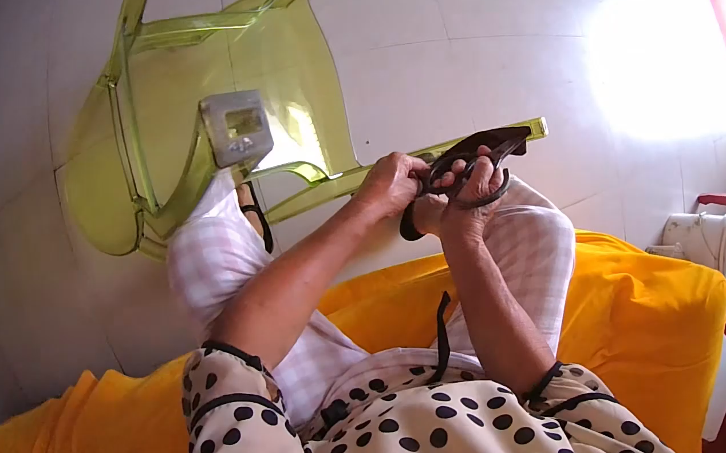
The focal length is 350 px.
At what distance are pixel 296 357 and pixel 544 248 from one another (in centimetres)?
34.7

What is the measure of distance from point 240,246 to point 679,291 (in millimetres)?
671

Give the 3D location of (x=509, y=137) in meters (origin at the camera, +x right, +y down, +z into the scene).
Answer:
(0.208, -0.132, 0.466)

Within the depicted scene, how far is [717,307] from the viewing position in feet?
1.153

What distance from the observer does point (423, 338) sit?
487mm

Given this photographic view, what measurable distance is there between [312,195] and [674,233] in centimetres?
152.5

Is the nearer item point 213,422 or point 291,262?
point 213,422

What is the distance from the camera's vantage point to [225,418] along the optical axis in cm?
22.1

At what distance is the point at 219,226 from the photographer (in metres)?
0.354

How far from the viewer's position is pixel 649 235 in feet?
3.880

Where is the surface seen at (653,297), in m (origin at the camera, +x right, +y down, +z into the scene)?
(0.486, 0.123, 0.439)

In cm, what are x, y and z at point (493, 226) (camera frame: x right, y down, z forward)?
(19.6, 0.0, 50.7)

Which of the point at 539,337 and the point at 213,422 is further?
the point at 539,337

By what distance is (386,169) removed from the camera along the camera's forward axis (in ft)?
1.325

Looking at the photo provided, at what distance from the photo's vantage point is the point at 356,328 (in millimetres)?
538

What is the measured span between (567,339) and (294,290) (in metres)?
0.450

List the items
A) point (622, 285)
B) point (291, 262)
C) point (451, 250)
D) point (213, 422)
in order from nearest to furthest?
point (213, 422)
point (291, 262)
point (451, 250)
point (622, 285)

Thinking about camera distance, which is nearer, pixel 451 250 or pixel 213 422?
pixel 213 422

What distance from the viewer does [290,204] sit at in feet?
2.619

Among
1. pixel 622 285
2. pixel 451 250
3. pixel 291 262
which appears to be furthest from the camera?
pixel 622 285

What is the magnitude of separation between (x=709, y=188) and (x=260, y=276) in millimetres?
2348

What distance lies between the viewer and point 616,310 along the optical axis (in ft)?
1.551

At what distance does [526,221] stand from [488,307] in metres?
0.166
